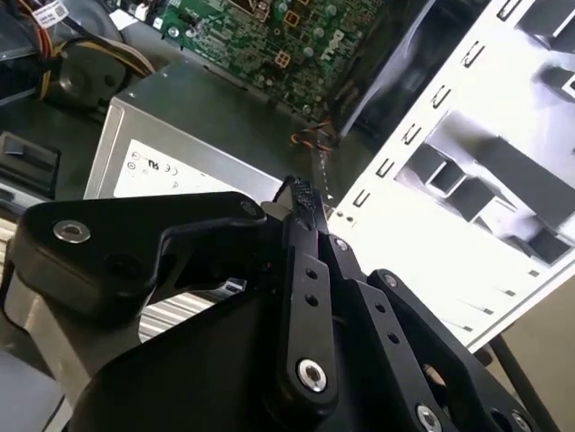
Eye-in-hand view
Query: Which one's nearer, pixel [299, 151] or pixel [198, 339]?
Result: pixel [198, 339]
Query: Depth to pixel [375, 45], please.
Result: 9.0 in
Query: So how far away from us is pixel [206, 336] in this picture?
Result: 2.7 in
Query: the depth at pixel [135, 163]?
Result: 8.4 in
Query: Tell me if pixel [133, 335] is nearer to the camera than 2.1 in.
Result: no
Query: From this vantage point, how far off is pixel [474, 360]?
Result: 3.6 in
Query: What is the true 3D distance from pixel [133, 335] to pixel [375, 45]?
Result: 8.9 in
